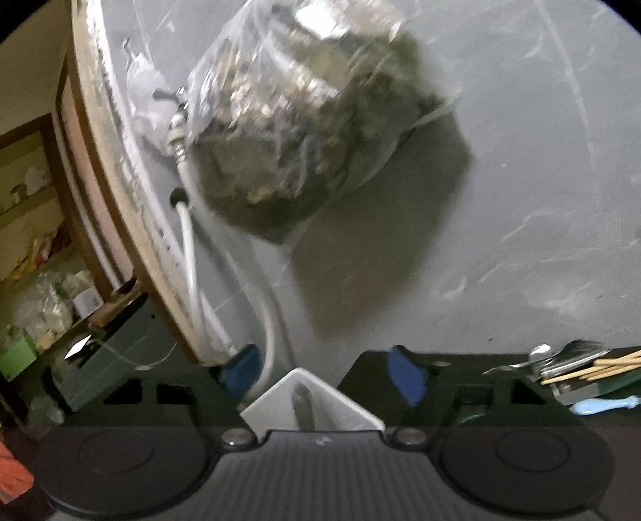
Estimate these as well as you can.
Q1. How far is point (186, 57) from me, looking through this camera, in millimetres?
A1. ~365 millimetres

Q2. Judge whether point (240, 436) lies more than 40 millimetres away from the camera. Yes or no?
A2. yes

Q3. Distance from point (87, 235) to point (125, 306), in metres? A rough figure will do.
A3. ~0.81 metres

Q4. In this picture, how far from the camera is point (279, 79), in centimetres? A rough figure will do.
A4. ~19 centimetres

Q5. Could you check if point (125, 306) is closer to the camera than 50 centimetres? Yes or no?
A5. no

